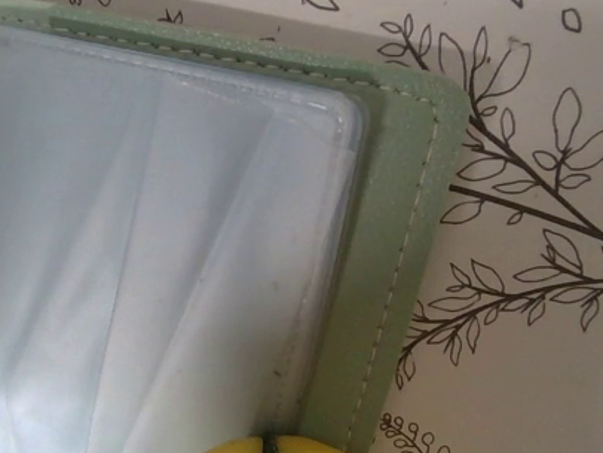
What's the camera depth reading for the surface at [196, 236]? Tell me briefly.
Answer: Estimated at 8.1 cm.
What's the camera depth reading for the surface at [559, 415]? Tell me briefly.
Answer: Estimated at 8.7 cm.
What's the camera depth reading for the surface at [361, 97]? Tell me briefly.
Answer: Estimated at 7.8 cm.
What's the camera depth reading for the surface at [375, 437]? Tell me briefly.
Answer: Estimated at 9.2 cm.
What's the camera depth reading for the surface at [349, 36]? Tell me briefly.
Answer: Estimated at 8.0 cm.
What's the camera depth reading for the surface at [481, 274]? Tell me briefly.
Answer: Estimated at 8.4 cm.
